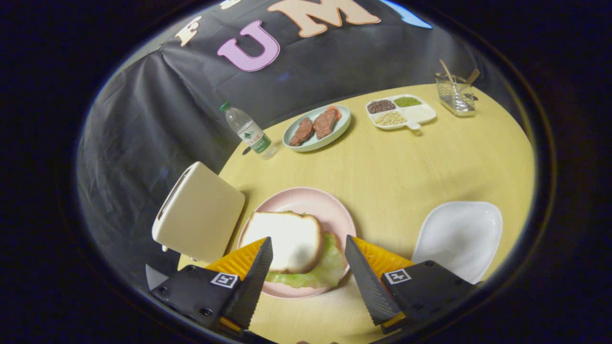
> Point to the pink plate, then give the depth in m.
x=334, y=209, 0.229 meters
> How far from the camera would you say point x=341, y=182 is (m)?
Around 0.284 meters.
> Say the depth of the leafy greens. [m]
Around 0.164 meters.
